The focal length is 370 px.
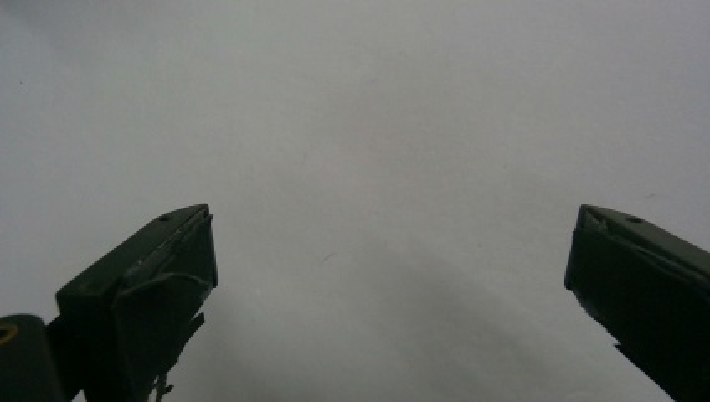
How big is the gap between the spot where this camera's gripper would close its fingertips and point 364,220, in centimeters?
3.9

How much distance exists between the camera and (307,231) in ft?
0.495

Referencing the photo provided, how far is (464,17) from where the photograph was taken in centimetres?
19.0

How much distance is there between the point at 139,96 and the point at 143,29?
46mm

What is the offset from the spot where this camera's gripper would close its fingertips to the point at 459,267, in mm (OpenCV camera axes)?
(32, 20, 30)

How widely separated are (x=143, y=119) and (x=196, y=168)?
41 millimetres

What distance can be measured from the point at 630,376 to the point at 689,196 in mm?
78

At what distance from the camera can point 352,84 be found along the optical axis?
177mm

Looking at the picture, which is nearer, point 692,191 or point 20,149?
point 692,191

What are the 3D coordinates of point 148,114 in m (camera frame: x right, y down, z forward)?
(-0.100, -0.042, 0.176)

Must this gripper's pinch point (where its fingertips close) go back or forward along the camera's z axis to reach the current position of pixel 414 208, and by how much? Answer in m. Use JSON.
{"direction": "forward", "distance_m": 0.040}

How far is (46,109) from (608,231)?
0.238m

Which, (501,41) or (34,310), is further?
(501,41)

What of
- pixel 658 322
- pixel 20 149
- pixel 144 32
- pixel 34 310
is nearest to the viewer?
pixel 658 322

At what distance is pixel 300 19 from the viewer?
0.195m

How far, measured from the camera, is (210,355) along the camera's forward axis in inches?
5.32

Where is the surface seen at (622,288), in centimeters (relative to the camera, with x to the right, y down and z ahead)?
(5.5, 1.8, 7.4)

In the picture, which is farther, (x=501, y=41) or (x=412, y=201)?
(x=501, y=41)

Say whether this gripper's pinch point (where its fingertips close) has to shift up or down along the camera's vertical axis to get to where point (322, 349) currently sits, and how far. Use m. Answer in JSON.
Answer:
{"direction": "down", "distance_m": 0.048}

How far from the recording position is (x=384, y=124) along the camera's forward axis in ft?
0.551

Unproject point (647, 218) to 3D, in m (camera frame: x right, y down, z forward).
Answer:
(0.118, 0.007, 0.145)

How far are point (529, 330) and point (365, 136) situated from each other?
0.337ft

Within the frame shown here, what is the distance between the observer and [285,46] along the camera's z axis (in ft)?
0.619

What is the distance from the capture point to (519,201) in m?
0.151

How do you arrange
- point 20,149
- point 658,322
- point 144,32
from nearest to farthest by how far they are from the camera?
point 658,322 < point 20,149 < point 144,32

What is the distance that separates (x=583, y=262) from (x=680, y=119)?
0.131 m

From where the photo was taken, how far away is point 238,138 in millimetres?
169
